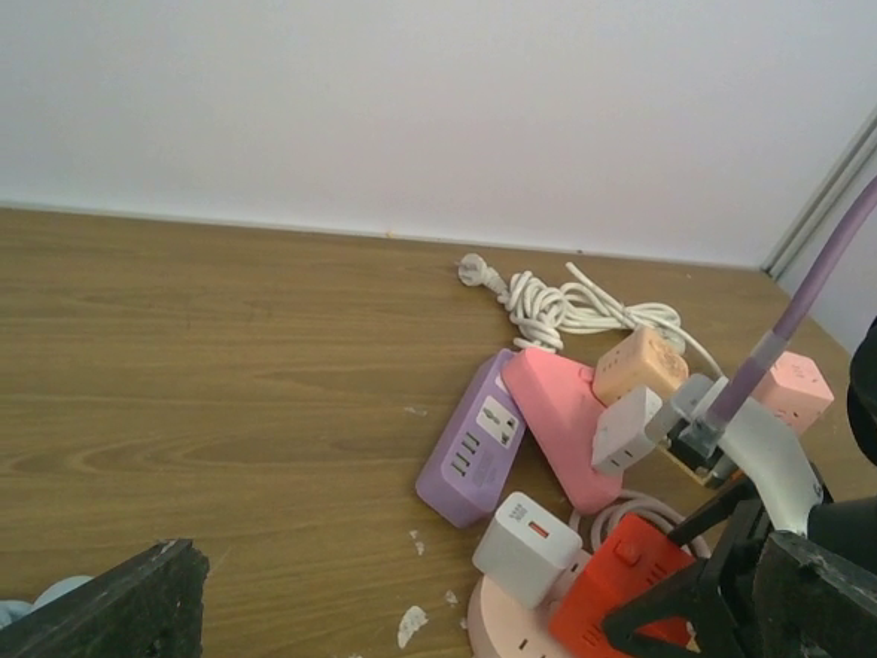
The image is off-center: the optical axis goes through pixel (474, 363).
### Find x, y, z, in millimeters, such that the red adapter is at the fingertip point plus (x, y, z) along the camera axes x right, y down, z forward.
(84, 67, 210)

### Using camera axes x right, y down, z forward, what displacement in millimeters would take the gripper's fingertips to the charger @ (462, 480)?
(-9, 44, 298)

